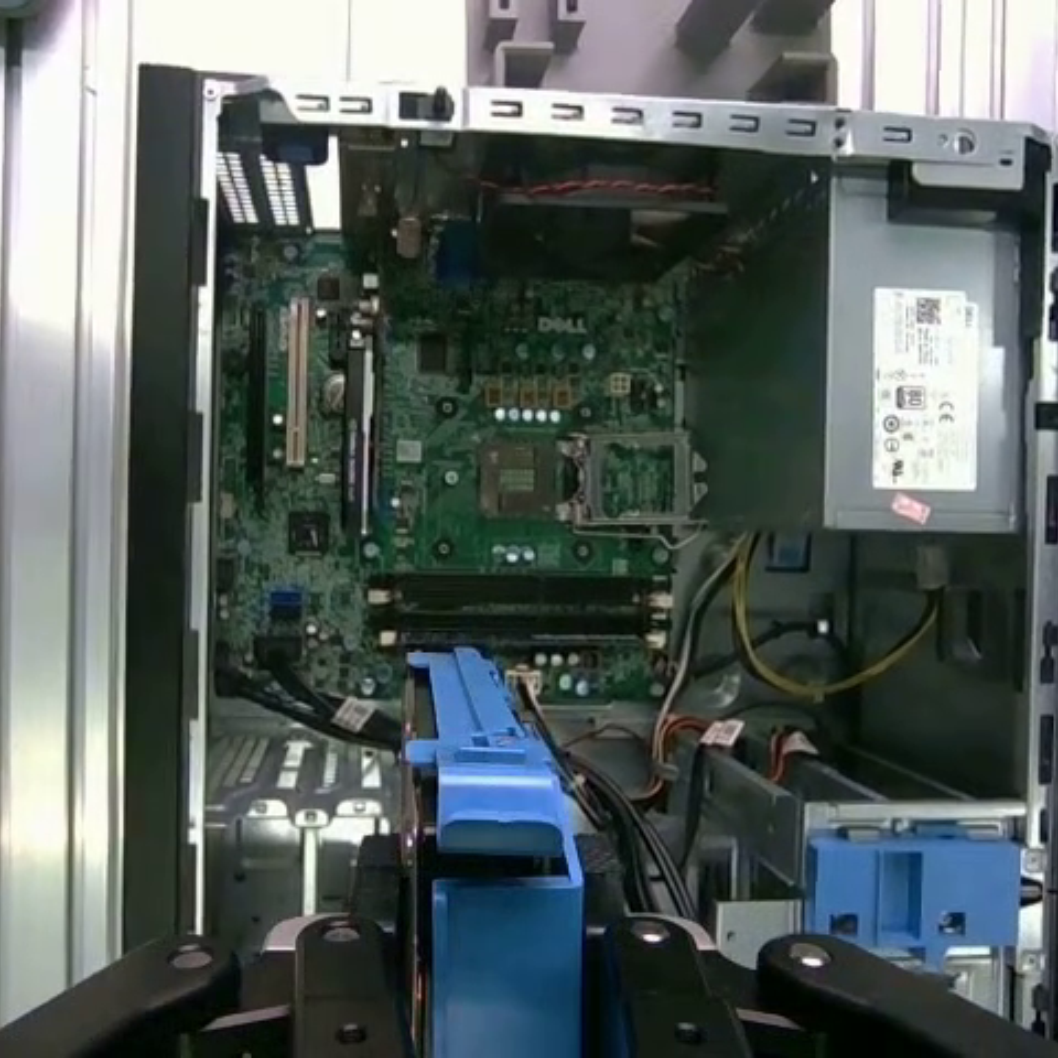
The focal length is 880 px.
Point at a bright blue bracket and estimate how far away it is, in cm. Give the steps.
Location: (935, 891)
Edge pixels: (807, 895), (1019, 895)
Span in pixels = 1019 - 807 = 212 px
Actual span ≈ 8.3 cm
Depth = focal length * actual span / span in pixels = 880 * 8.3 / 212 = 34.5 cm
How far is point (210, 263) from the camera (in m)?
0.310
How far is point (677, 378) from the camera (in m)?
0.482
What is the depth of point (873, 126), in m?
0.324
